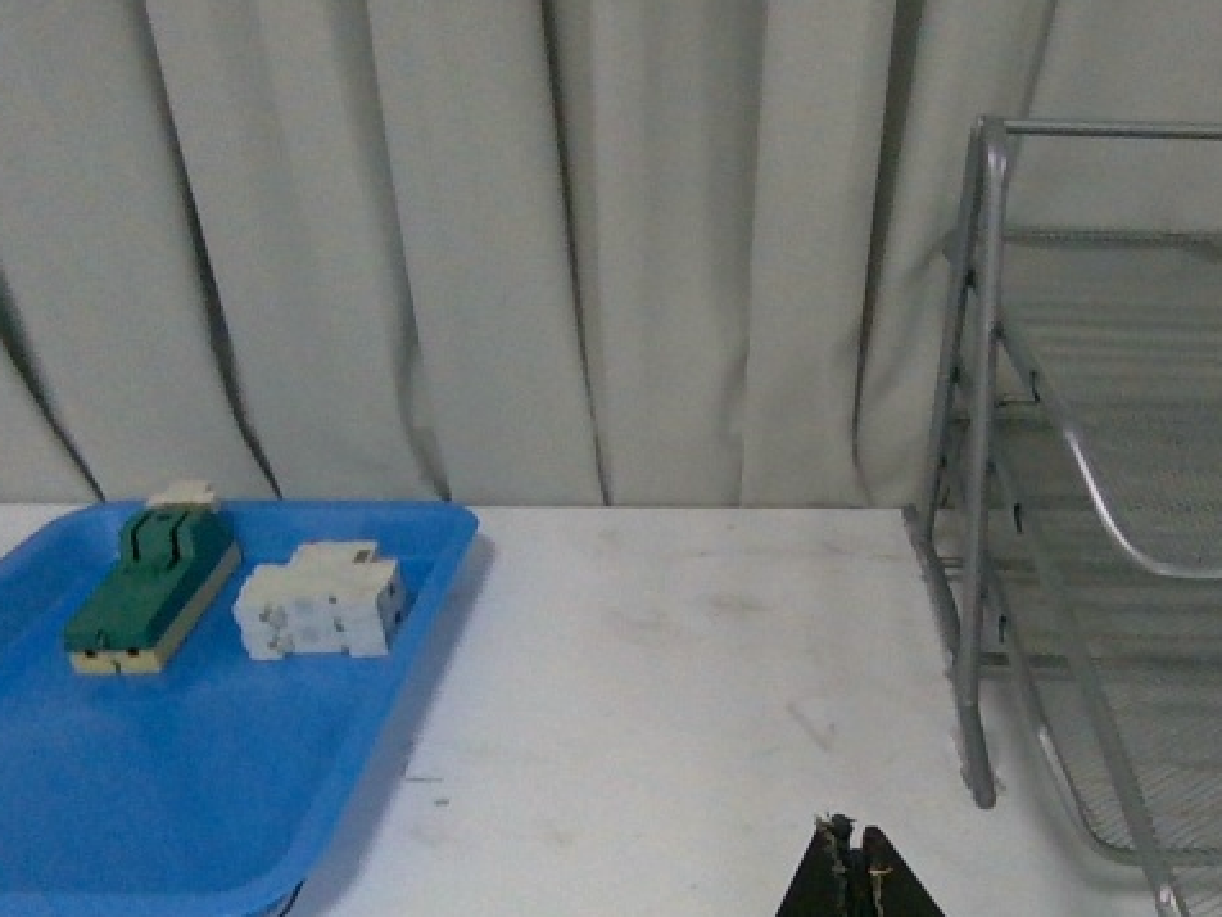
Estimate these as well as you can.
Question: The white terminal block — depth, in cm? Digits only.
Answer: 54.5

Question: the white terminal block how wide
Use cm. Digits only.
Answer: 8.5

Question: How far is the green-and-beige component from where the picture was taken, in cm? Digits only.
Answer: 57.3

Question: how long the green-and-beige component in real life
Use cm. Digits only.
Answer: 12.6

